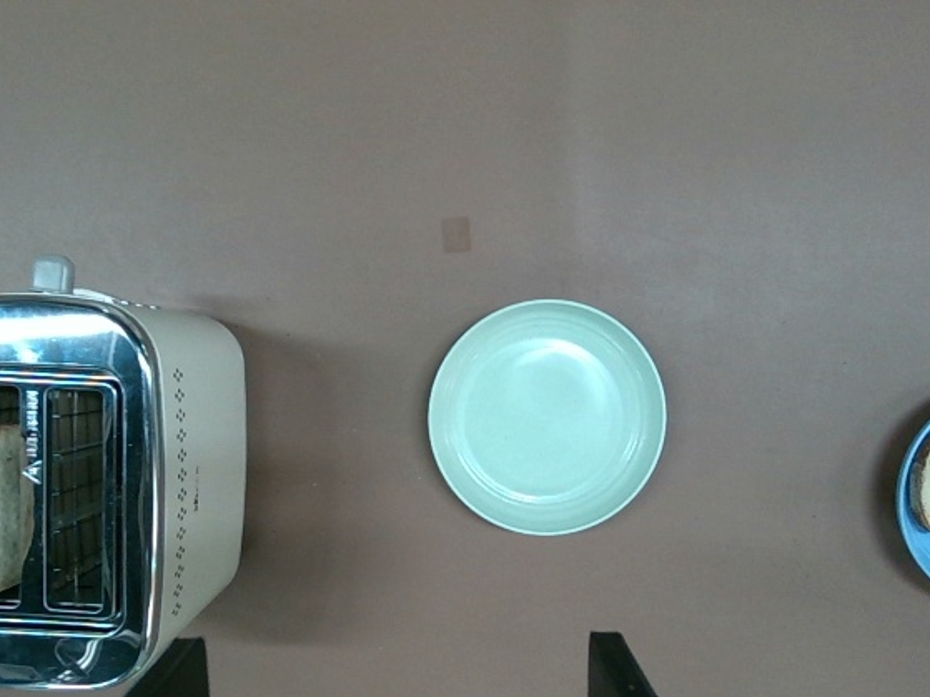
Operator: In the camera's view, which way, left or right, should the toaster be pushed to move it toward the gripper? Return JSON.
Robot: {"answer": "right"}
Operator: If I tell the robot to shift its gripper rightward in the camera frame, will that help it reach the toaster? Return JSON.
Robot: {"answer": "no"}
